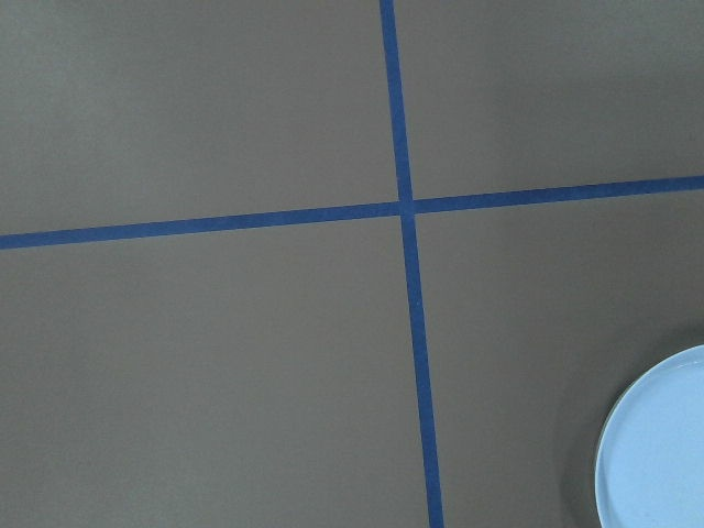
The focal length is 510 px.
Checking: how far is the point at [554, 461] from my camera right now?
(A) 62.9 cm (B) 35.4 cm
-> B
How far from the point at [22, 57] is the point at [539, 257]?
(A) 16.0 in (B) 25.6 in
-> A
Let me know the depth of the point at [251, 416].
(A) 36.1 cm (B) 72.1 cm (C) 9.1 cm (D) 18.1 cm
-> A
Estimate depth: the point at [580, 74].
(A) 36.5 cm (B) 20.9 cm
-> A
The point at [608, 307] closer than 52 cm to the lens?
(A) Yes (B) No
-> A
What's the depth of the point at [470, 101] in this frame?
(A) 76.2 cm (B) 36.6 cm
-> B
